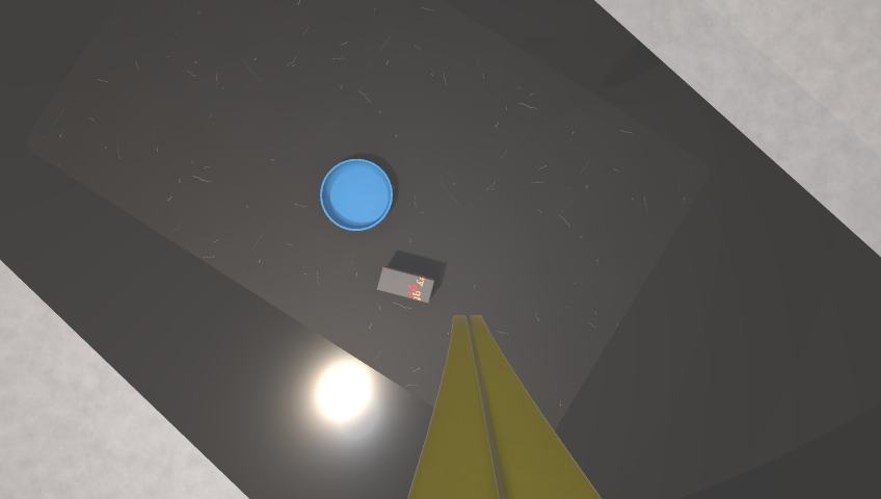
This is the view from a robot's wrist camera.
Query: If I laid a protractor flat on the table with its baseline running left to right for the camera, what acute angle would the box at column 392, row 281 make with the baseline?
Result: 15 deg
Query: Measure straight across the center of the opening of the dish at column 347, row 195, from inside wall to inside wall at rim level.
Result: 3 inches
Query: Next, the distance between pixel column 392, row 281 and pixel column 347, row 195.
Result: 4 inches
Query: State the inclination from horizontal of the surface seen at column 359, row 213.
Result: 0 deg
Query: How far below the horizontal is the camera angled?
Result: 88 deg
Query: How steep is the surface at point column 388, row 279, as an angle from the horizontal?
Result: 0 deg
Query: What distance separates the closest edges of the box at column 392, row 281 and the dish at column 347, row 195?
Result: 2 inches
